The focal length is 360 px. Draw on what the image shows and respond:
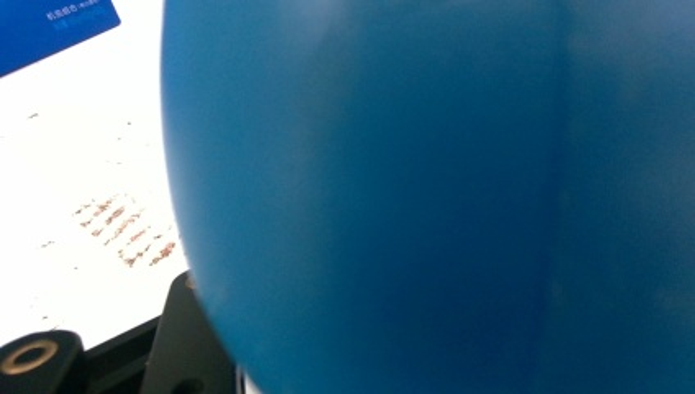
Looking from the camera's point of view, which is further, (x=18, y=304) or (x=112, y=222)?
(x=112, y=222)

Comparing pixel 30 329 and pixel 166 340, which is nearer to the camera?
pixel 166 340

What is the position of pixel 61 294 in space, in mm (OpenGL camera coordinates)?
(-144, -49, -178)

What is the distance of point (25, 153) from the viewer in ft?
0.80

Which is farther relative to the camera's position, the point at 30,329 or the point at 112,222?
the point at 112,222

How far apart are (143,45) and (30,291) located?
9.88 inches

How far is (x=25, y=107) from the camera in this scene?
275 millimetres

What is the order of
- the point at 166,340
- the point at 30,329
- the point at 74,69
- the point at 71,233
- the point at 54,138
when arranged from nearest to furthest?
the point at 166,340 → the point at 30,329 → the point at 71,233 → the point at 54,138 → the point at 74,69

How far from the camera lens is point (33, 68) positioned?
0.31 m

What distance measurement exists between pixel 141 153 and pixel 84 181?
3.8 centimetres

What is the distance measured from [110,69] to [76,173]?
127 mm

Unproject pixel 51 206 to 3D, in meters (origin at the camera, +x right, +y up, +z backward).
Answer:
(-0.179, -0.006, -0.214)

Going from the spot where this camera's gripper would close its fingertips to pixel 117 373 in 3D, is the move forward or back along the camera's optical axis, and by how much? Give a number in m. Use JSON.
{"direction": "back", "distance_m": 0.042}

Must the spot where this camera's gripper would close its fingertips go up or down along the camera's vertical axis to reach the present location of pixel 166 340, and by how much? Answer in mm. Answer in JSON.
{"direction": "down", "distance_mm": 21}

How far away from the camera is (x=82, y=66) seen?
1.028ft

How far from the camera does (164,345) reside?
0.219 feet

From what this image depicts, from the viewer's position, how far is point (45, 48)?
31.8 centimetres

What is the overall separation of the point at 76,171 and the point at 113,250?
78 millimetres

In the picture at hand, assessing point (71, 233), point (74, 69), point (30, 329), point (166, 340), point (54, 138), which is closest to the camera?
point (166, 340)

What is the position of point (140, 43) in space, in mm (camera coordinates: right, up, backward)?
(-198, 146, -339)

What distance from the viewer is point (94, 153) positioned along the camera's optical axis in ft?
0.80

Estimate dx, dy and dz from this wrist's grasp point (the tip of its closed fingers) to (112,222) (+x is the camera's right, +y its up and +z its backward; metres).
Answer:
(-0.146, -0.009, -0.094)

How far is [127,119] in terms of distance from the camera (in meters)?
0.27

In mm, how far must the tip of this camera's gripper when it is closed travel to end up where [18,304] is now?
188

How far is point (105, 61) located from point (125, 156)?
13.9cm

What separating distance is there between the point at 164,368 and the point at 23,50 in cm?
38.2

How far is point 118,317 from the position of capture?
0.17 m
